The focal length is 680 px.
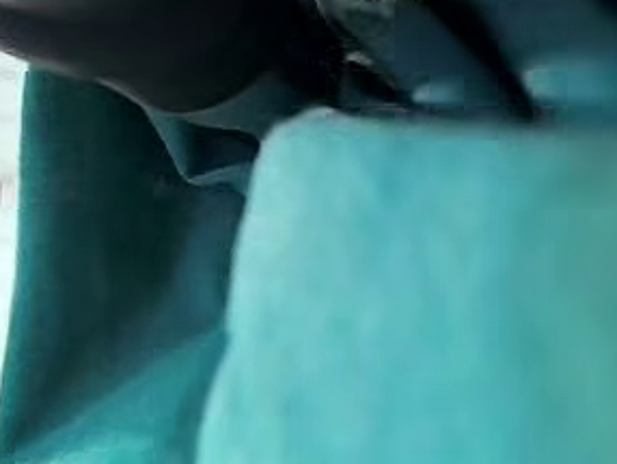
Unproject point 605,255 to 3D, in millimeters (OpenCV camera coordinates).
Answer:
(22, 2, 48)

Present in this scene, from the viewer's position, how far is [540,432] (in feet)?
0.159

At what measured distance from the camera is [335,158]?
0.079 meters

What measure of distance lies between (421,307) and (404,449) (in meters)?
0.013

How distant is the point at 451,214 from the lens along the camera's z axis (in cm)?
6.4

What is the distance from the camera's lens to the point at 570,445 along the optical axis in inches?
1.83

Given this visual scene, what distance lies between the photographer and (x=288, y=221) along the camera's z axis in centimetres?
8.1

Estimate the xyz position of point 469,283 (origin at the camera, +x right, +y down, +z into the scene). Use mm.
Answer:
(14, 5, 59)

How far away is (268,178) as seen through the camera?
0.085 meters

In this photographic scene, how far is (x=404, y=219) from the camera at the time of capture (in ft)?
0.227

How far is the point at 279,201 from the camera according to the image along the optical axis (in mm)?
83

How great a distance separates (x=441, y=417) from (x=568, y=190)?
0.84 inches

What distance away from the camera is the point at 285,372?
0.069m

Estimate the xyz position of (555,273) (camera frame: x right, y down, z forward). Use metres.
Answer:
(0.019, 0.003, 0.051)
